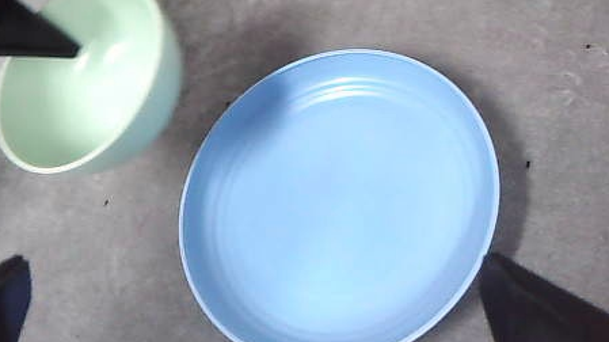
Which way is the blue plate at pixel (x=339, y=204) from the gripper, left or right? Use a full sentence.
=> To line up with the blue plate at pixel (x=339, y=204), the gripper must shift right.
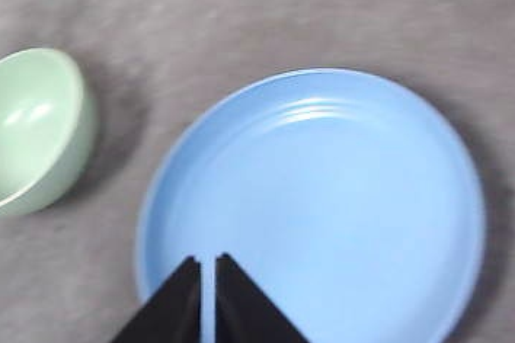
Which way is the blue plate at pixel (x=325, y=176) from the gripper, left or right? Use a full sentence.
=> To line up with the blue plate at pixel (x=325, y=176), the gripper must shift right.
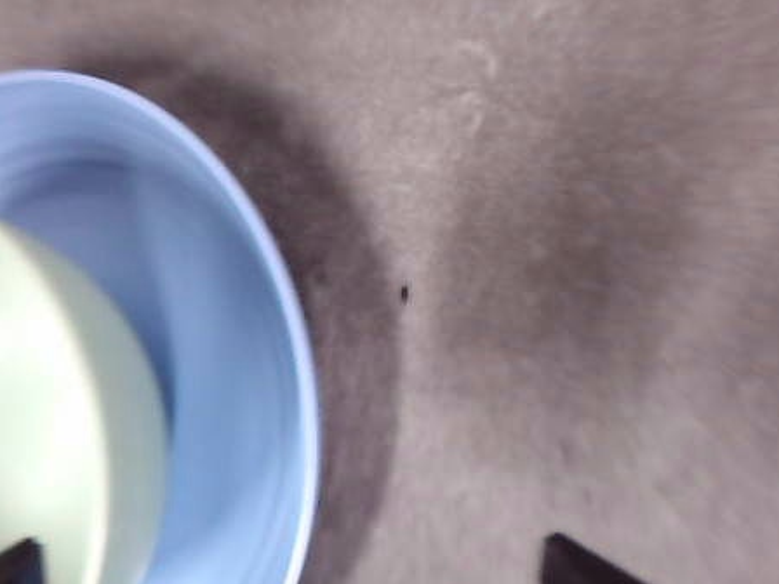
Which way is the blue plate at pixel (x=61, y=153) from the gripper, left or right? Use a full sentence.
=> To line up with the blue plate at pixel (x=61, y=153), the gripper must shift left.
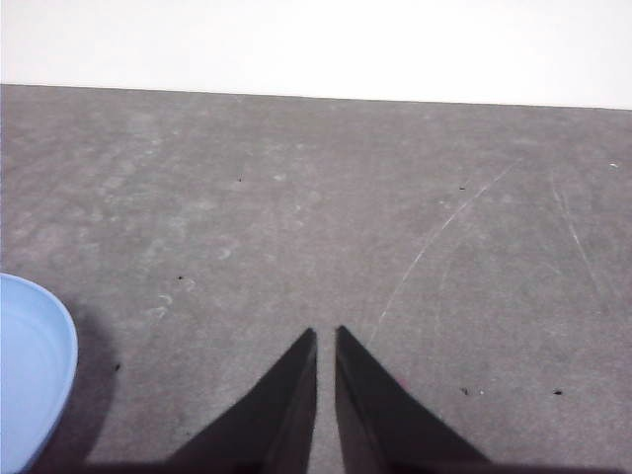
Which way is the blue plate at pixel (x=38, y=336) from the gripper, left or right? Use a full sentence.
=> To line up with the blue plate at pixel (x=38, y=336), the gripper must shift left.
